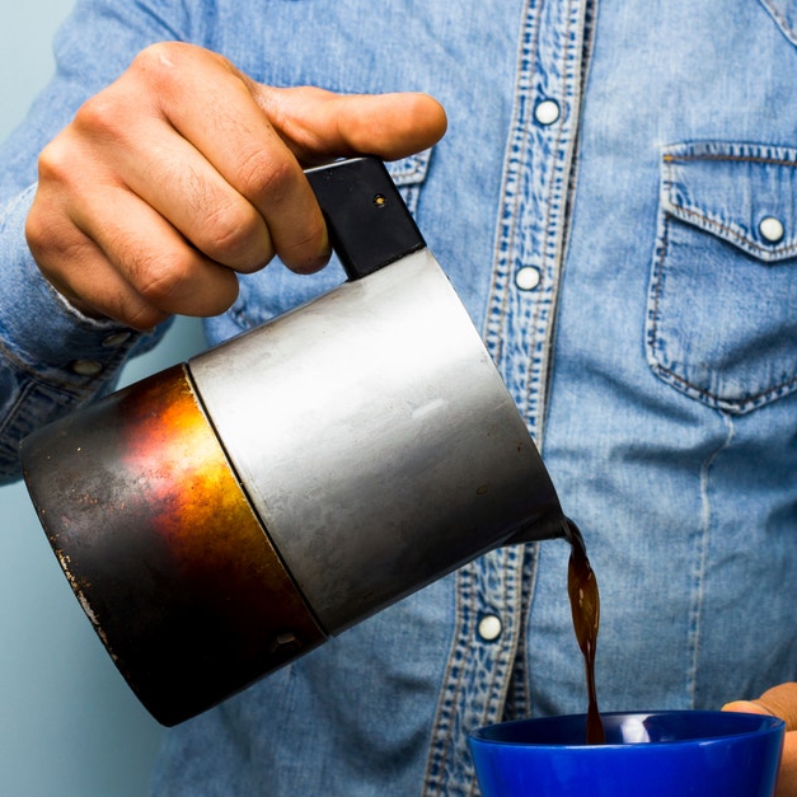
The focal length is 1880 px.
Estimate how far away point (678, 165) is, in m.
0.887
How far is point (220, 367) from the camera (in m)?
0.625
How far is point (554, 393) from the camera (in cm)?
87.3
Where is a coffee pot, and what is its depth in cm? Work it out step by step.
Pixel: (290, 470)
Edges: (93, 627), (473, 328)
Span in the image = √((473 − 93)² + (627 − 328)²) = 484 px
Real span ≈ 15.8 cm
Distance = focal length × real span / span in the image = 1880 × 15.8 / 484 = 61.4 cm
